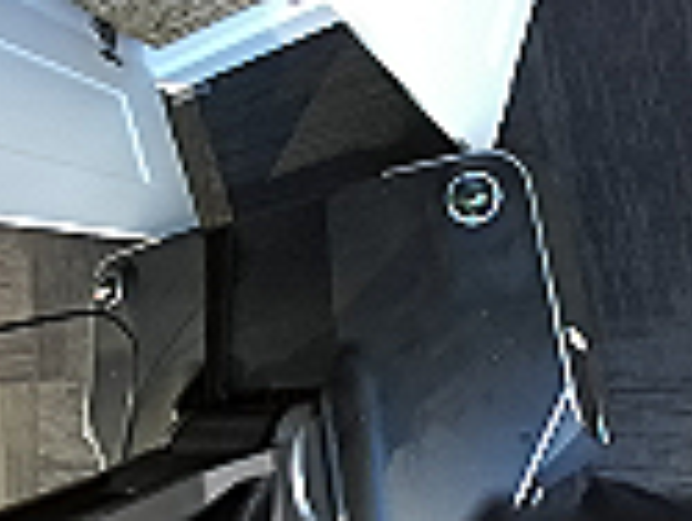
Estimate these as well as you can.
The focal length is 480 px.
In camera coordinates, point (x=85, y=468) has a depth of 111.8 centimeters.
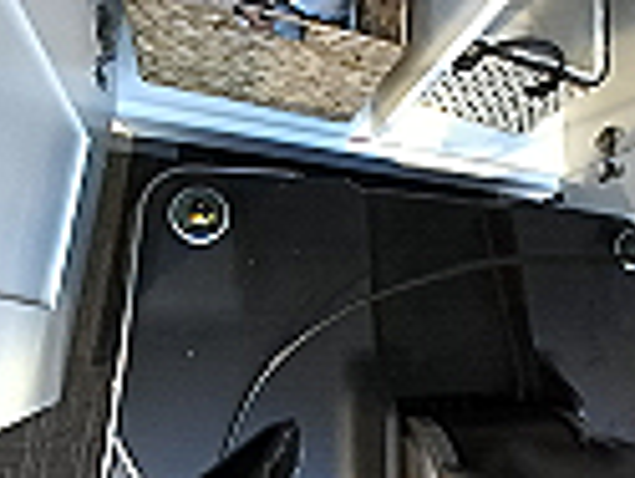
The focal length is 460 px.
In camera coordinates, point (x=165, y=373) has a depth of 38.8 centimeters.
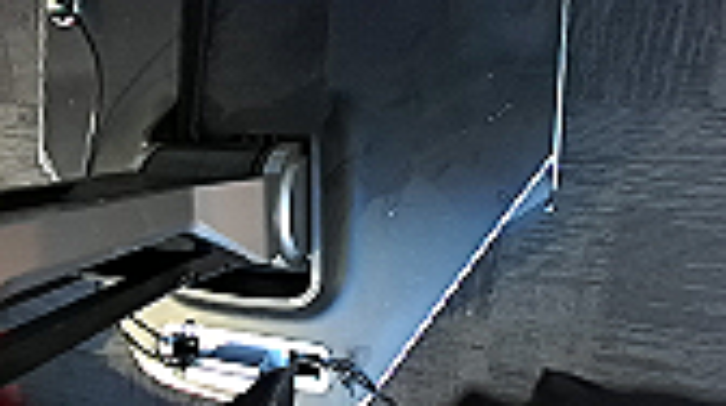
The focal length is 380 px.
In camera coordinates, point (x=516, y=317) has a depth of 67.9 centimeters.
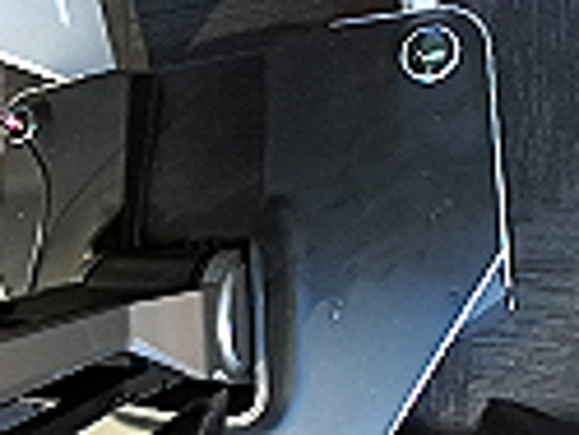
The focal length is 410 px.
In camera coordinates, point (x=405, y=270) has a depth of 38.6 centimeters.
